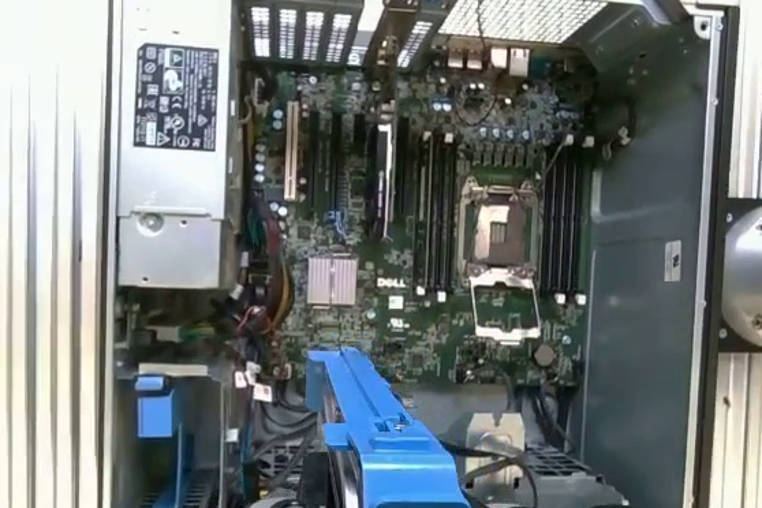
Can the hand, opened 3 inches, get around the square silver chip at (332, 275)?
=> Yes.
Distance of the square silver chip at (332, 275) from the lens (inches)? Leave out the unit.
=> 19.0
